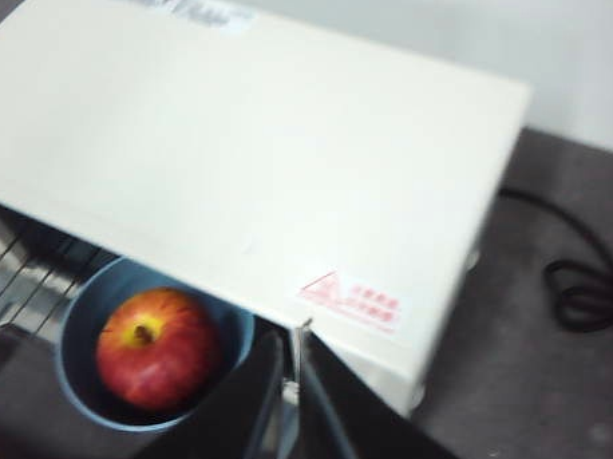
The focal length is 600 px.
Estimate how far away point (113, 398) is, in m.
0.371
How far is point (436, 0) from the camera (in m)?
0.534
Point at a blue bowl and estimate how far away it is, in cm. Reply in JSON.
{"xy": [121, 279], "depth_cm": 40.3}
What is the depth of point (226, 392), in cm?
9.9
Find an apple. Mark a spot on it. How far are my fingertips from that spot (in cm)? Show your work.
Where the fingertips would meet: at (293, 347), depth ≈ 13.4 cm
Apple: at (157, 345), depth ≈ 35.7 cm
Ahead = object depth - fingertip depth = 35.7 - 13.4 = 22.3 cm
Right of the fingertips ≈ -8.1 cm
Down from the fingertips ≈ 4.2 cm
Distance = √(ahead² + right² + down²) = √(22.3² + (-8.1)² + 4.2²) = 24.1 cm
